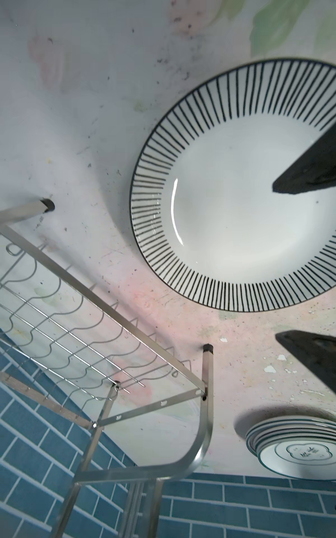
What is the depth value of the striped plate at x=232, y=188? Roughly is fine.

around 19 centimetres

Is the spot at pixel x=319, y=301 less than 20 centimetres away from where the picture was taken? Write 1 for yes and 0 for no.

0

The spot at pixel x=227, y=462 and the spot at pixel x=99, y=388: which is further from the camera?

the spot at pixel x=227, y=462

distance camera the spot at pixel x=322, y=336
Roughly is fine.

around 9 centimetres

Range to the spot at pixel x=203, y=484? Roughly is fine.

around 60 centimetres

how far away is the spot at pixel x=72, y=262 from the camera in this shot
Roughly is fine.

around 28 centimetres

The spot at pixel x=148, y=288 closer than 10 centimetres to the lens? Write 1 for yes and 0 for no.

0

